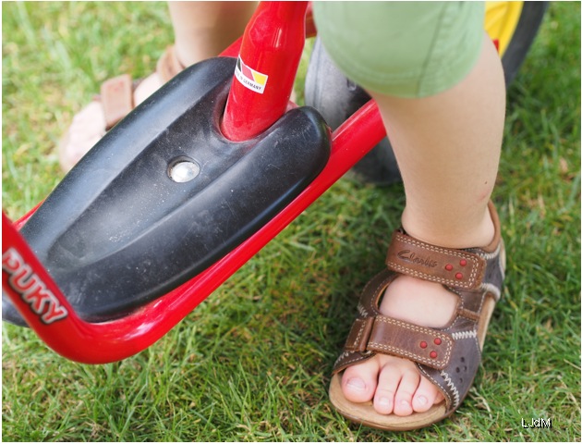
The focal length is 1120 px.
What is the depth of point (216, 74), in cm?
60.2
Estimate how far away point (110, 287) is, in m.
0.543
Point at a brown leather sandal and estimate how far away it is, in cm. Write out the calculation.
Position in the image: (422, 341)
Edge pixels: (365, 425), (496, 212)
Size in the image = sqrt((496 - 365)**2 + (425 - 212)**2) = 250 px
Real size ~ 13.9 cm
Distance from the camera = focal length * real size / size in the image = 1120 * 13.9 / 250 = 62.3 cm
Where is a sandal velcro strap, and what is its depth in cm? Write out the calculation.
Position in the image: (400, 340)
Edge pixels: (350, 331), (451, 350)
Size in the image = sqrt((451 - 350)**2 + (350 - 331)**2) = 103 px
Real size ~ 5.6 cm
Distance from the camera = focal length * real size / size in the image = 1120 * 5.6 / 103 = 60.9 cm
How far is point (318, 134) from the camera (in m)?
0.568
